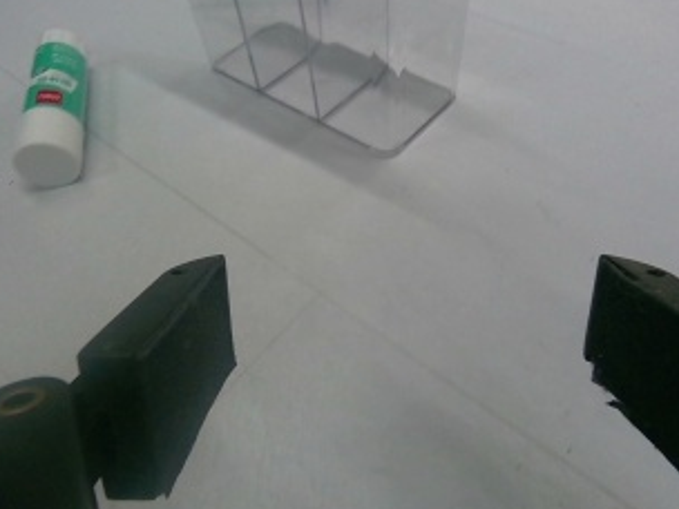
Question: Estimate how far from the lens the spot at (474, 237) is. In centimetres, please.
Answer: approx. 19.1 centimetres

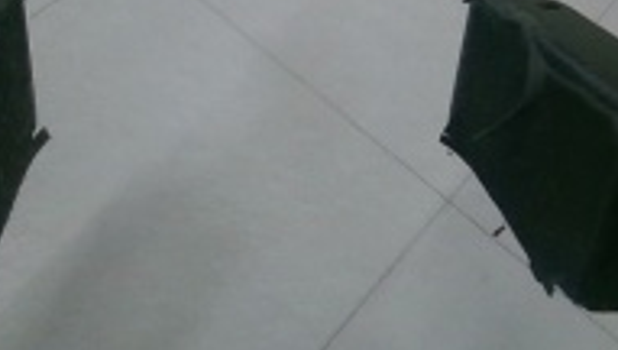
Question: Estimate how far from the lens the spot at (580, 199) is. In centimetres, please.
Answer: approx. 8.9 centimetres

